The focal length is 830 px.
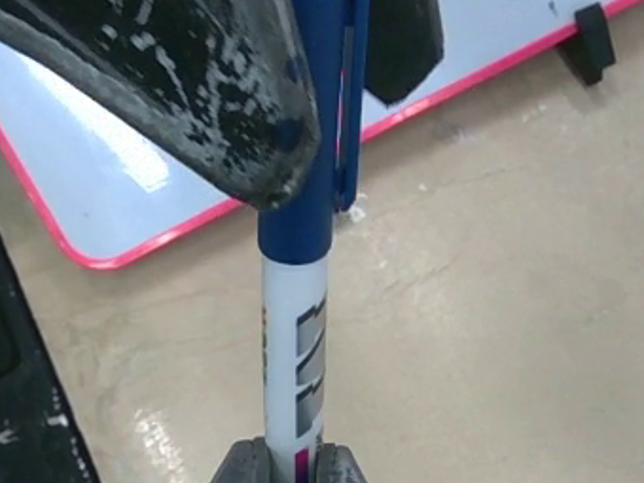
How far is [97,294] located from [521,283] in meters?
0.228

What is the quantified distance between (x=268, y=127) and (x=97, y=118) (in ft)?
1.152

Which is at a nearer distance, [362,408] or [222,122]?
[222,122]

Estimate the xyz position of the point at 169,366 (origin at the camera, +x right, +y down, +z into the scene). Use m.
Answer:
(-0.081, 0.066, 0.430)

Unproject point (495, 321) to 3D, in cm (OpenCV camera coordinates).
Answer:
(8.5, 4.0, 40.4)

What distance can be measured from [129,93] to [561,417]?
334mm

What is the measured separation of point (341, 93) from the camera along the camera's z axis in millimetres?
108

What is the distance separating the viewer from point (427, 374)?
402 mm

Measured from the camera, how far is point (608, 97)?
1.419 ft

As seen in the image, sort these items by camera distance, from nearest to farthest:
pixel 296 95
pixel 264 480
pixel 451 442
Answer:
1. pixel 296 95
2. pixel 264 480
3. pixel 451 442

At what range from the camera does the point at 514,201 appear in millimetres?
423

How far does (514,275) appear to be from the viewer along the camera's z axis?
410 mm

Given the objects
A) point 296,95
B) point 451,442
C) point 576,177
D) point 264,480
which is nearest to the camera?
point 296,95

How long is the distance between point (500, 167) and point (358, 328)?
0.364 feet

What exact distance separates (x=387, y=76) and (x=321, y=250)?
0.038 metres

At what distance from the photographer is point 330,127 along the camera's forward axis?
0.356ft

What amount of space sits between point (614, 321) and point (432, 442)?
0.104 meters

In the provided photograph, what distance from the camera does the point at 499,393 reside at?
391mm

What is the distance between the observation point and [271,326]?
12.3 cm

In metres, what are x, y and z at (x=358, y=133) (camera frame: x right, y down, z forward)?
(0.005, -0.014, 0.113)

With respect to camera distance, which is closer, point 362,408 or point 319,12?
point 319,12

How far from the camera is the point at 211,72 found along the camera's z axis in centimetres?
8.9

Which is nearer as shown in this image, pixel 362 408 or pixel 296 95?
pixel 296 95
